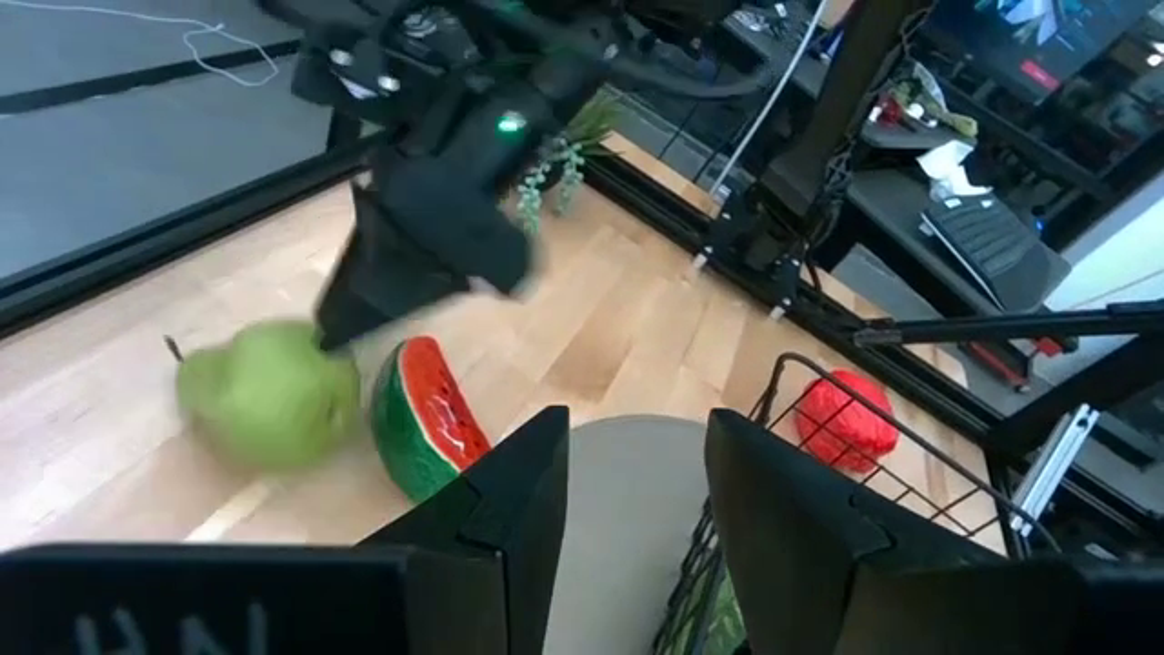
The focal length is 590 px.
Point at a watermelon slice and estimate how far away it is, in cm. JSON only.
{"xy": [422, 417], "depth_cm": 34.9}
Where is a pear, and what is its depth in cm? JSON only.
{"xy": [273, 390], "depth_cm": 29.4}
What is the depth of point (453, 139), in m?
0.25
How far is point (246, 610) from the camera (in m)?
0.04
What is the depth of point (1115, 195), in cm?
306.7
